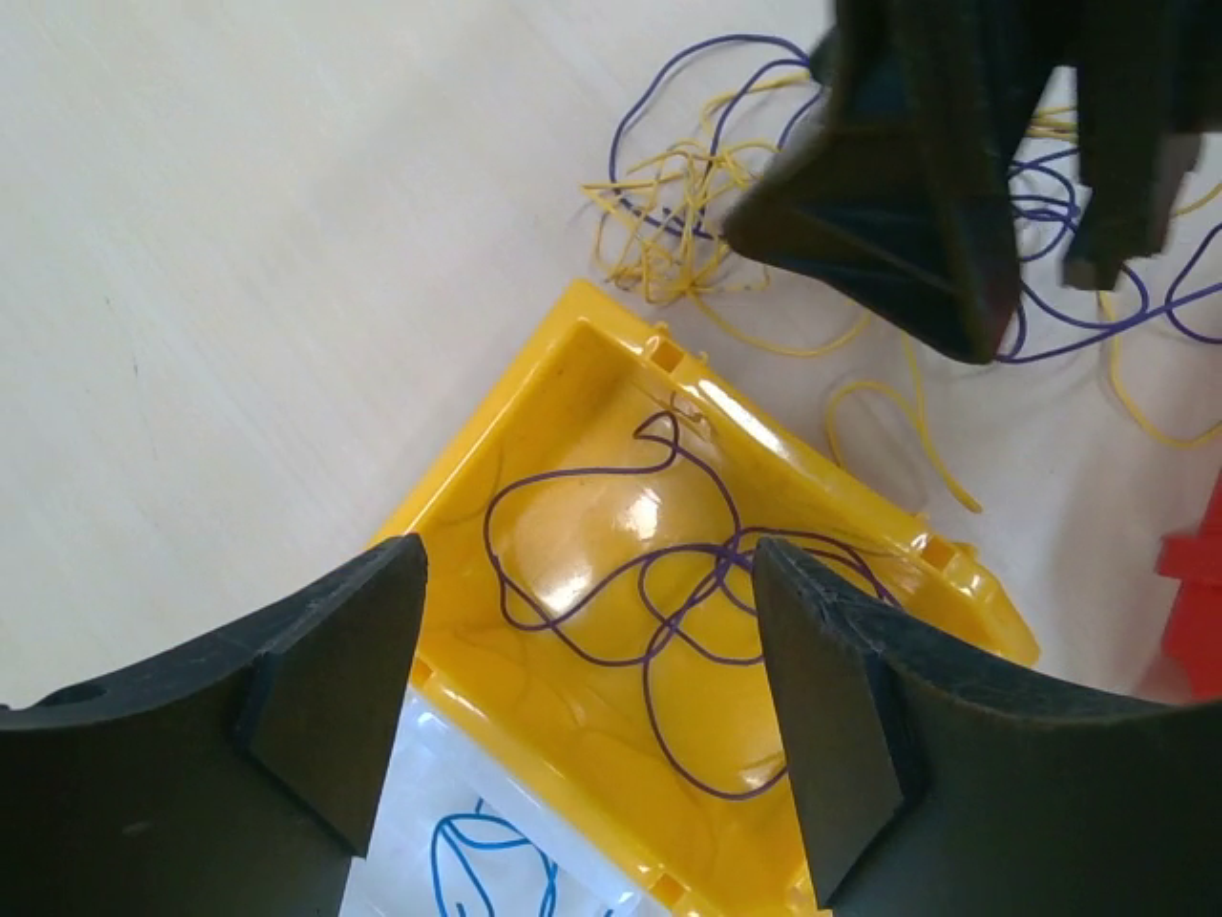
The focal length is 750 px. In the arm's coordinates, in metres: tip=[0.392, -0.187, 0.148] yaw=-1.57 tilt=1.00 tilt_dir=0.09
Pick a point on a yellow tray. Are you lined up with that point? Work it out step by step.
Yellow tray: at (562, 721)
Spot straight below the gripper: (651, 549)
Offset right in the picture ~ -0.026 m
Offset up in the picture ~ -0.054 m
Picture right, in the arm's axes = (cos(yaw), sin(yaw)) = (cos(-1.57), sin(-1.57)) = (0.001, -1.000)
Picture up, in the arm's axes = (-sin(yaw), cos(yaw)) = (1.000, 0.001)
Move = offset right * picture right + offset up * picture up = -0.026 * (0.001, -1.000) + (-0.054) * (1.000, 0.001) = (-0.054, 0.026) m
Goal = tip + move = (0.392, -0.187) + (-0.054, 0.026) = (0.338, -0.161) m
Length of the move = sqrt((-0.054)**2 + 0.026**2) = 0.060 m
Lined up (within 0.02 m)? 0.060 >= 0.02, so no
